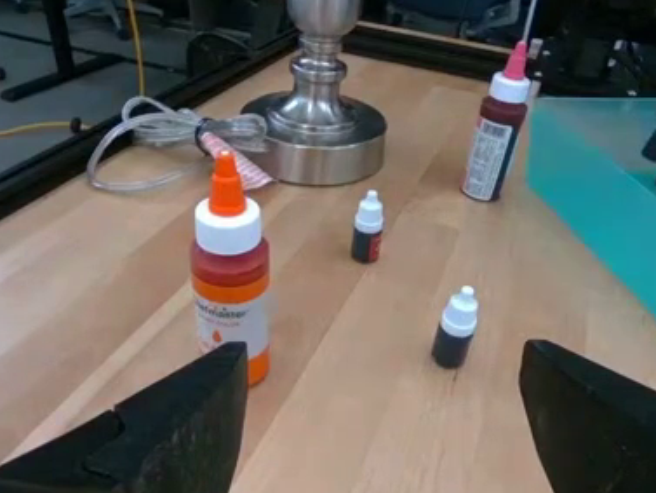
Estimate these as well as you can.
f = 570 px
Measured from the camera, the spot at (404, 265) is 15 inches away.
The spot at (601, 68) lies at roughly 26 inches from the camera.
From the lens, the spot at (9, 260) is about 14 inches away.
In the depth comparison of the spot at (21, 363) and the spot at (66, 255), the closer one is the spot at (21, 363).
Relative to the camera, the spot at (153, 340) sits at a depth of 12 inches.
The photo places the spot at (341, 345) at a depth of 12 inches.
